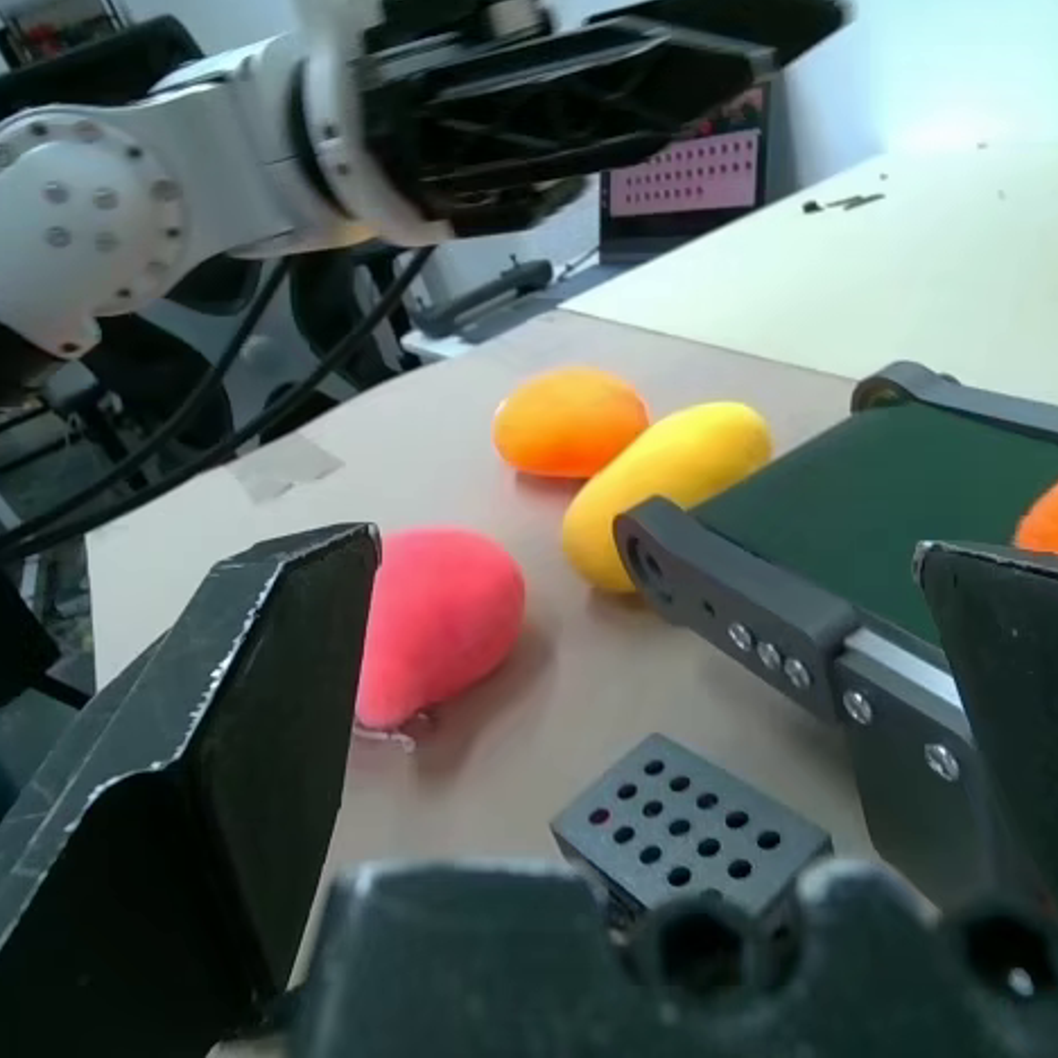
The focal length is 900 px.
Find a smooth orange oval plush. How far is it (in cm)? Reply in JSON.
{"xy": [570, 419], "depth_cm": 43.2}
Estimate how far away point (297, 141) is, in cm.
24.4
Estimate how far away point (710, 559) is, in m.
0.239
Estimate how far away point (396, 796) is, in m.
0.292
